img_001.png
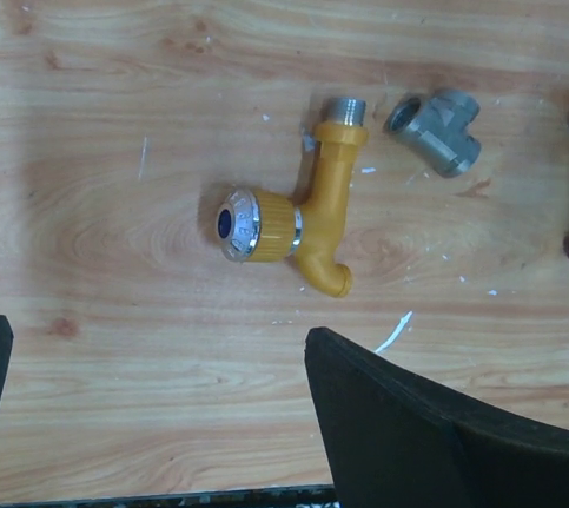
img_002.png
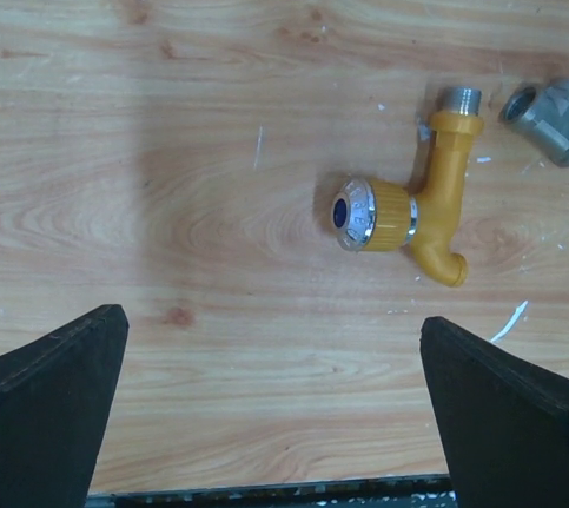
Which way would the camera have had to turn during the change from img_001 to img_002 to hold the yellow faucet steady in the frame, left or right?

right

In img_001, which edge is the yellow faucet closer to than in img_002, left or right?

left

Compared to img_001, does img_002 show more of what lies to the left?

yes

